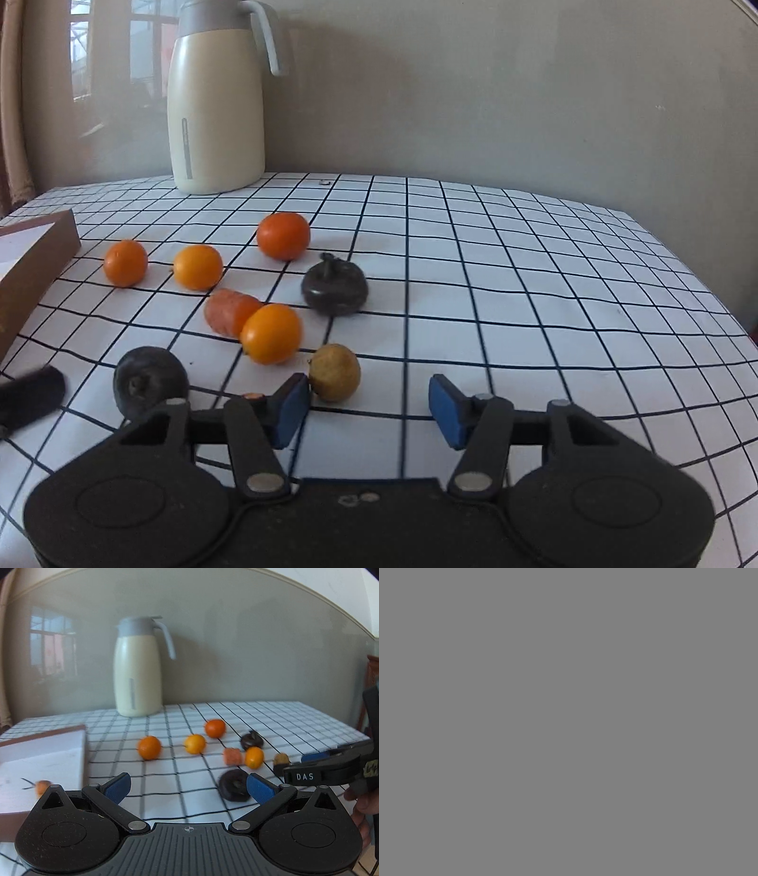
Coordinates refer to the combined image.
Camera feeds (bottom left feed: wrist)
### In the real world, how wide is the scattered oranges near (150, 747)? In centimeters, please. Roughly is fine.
4 centimeters

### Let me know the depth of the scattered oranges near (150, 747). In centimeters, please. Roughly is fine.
27 centimeters

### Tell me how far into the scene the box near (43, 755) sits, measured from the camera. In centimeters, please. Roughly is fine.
26 centimeters

